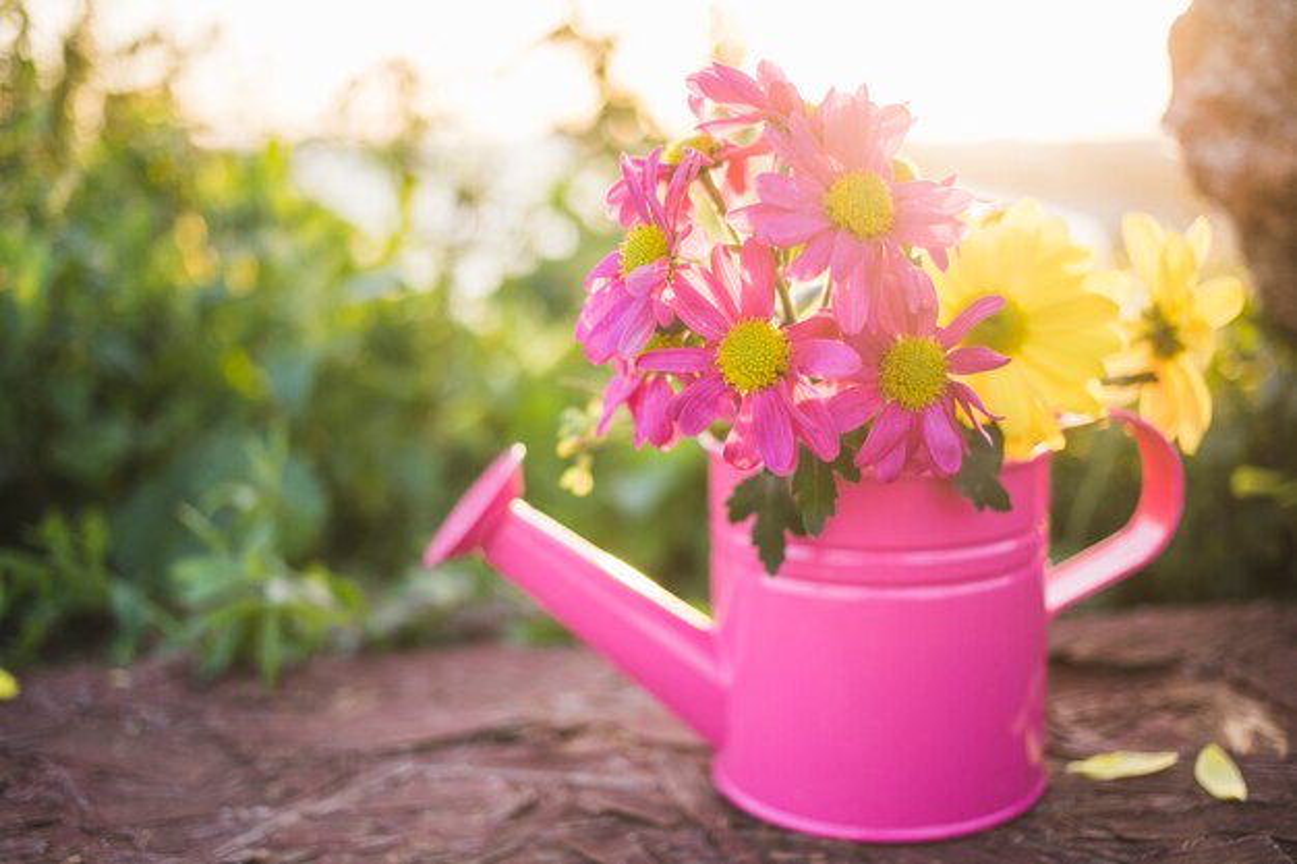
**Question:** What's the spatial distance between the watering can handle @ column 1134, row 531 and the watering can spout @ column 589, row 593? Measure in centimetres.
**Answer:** 15.1 centimetres

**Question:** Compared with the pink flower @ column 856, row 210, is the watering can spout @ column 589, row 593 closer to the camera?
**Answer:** no

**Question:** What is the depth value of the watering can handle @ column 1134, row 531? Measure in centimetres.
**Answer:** 52.1 centimetres

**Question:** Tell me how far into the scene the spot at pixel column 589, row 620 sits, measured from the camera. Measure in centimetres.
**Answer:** 53.2 centimetres

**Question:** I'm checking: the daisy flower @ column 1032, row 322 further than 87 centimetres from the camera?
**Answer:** no

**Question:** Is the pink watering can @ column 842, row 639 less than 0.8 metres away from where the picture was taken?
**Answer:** yes

